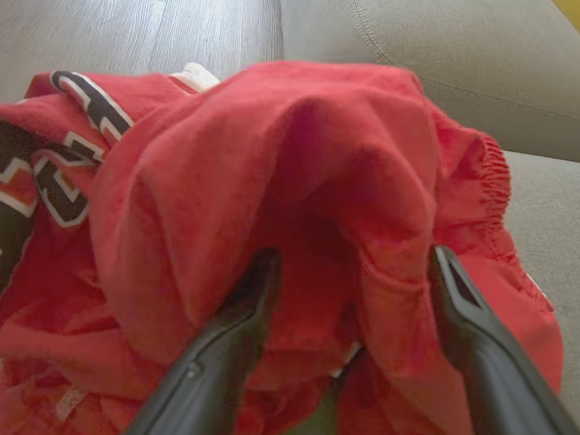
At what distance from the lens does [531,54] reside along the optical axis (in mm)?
503

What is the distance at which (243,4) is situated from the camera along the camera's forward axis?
1.074 m

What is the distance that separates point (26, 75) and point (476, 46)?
78.3cm

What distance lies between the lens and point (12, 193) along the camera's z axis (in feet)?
0.456

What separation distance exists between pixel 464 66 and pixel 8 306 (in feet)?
1.617

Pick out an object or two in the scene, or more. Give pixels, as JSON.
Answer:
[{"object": "shorts", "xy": [290, 143]}]

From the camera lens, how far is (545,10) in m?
0.653

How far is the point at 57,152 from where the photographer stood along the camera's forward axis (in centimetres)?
13.8

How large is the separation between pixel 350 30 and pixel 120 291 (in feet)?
1.557

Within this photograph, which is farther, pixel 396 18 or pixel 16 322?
pixel 396 18

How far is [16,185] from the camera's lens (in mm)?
140

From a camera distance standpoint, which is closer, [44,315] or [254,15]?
[44,315]

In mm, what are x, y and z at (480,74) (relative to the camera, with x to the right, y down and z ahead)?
(247, -186, 451)

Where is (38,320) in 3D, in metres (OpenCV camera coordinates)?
(-0.082, 0.034, 0.139)

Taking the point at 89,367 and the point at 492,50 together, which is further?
the point at 492,50

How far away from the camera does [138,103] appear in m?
0.147

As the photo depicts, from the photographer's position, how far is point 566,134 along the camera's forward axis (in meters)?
0.503

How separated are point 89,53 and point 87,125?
2.674ft
